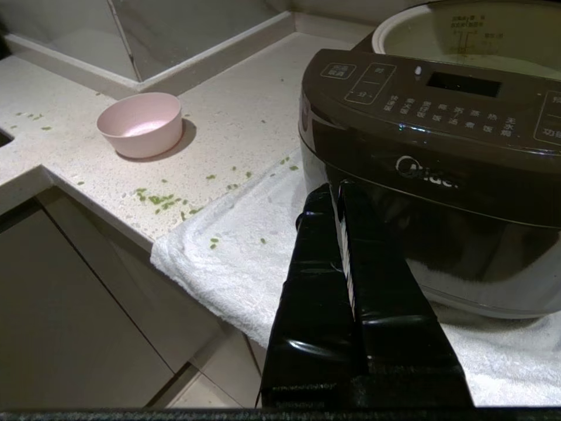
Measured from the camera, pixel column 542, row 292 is 24.1 cm away.
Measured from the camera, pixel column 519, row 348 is 29.0 cm away.
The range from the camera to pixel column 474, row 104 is 21.5 cm.
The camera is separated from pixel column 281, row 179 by 47.9 cm.
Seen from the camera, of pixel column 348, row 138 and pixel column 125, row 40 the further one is pixel column 125, row 40.
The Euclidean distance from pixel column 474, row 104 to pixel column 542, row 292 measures 13.6 cm.
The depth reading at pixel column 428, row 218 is 23.1 cm.
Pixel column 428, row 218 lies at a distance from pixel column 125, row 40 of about 55.1 cm.
